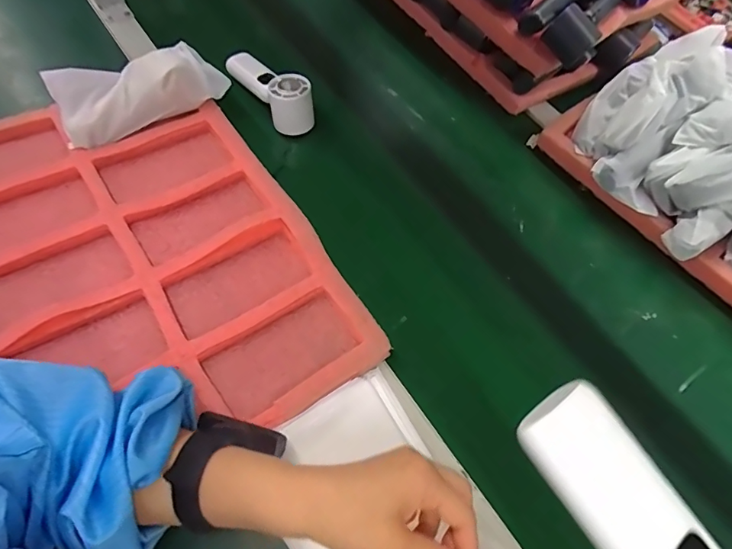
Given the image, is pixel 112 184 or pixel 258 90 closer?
pixel 112 184

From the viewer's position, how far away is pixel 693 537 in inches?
7.01

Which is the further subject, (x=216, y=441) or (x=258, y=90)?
(x=258, y=90)

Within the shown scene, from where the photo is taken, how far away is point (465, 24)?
0.710 meters

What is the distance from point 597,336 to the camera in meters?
0.530

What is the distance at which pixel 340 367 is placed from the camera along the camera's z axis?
0.445m

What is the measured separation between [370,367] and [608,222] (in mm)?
394

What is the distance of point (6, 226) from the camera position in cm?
48.7

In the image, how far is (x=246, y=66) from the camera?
2.093 feet

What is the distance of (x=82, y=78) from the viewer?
53.3 centimetres

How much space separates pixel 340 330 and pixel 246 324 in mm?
90

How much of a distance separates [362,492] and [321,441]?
127 mm

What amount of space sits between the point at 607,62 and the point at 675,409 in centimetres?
52.8

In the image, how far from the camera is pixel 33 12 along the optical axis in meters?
0.632

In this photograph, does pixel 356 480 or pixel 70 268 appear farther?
pixel 70 268

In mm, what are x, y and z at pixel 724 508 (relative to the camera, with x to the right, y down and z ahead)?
(338, 221, 432)

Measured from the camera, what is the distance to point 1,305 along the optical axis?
1.457 feet

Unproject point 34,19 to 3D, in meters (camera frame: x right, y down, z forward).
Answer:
(-0.448, -0.345, 0.642)

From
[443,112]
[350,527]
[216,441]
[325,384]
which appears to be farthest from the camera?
[443,112]

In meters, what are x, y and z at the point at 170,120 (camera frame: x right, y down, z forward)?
(-0.239, -0.189, 0.577)

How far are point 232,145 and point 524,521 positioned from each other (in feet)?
1.742

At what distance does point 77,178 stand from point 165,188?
9.4 centimetres

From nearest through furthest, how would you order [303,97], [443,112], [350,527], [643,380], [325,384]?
[350,527] → [325,384] → [643,380] → [303,97] → [443,112]
